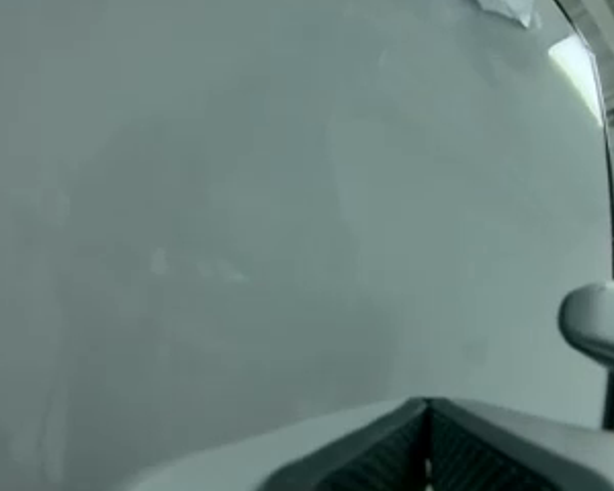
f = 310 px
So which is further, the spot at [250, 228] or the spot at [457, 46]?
The spot at [457, 46].

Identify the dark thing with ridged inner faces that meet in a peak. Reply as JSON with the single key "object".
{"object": "gripper fingers"}

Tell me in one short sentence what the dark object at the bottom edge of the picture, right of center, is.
It is the dark, ridged fingers of the gripper.

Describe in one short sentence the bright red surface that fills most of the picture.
The surface filling most of the picture is not red; it is a plain, smooth greenish grey.

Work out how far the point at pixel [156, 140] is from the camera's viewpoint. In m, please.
0.119 m.

